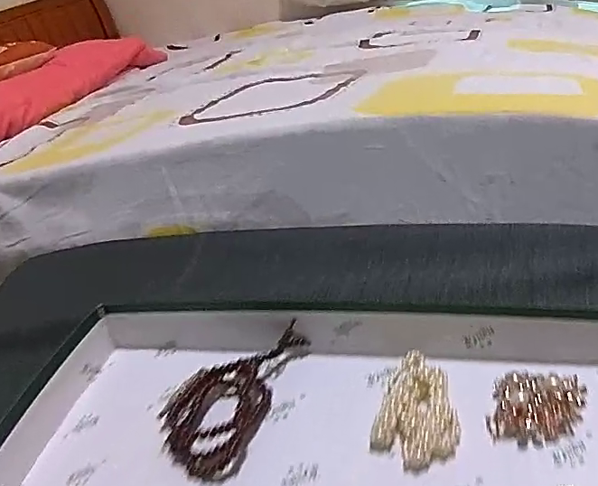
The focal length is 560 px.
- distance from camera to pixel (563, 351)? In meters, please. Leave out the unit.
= 0.26
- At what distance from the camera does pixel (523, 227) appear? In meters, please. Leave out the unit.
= 0.42
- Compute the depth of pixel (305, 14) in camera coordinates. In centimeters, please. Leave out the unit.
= 186
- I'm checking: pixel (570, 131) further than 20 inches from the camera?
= No.
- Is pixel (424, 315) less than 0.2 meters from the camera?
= No.
